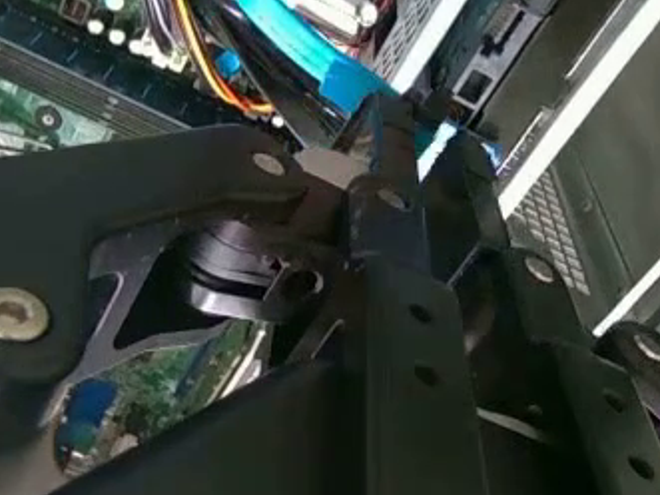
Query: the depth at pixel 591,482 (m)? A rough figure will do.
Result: 0.08 meters, roughly.
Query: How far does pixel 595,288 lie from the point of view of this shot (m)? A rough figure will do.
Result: About 0.25 meters from the camera.
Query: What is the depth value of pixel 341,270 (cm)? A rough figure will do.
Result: Estimated at 11 centimeters.
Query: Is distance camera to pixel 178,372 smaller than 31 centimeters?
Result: no
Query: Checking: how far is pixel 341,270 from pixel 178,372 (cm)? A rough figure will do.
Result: About 35 centimeters.
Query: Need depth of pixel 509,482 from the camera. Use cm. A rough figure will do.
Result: 8 centimeters.
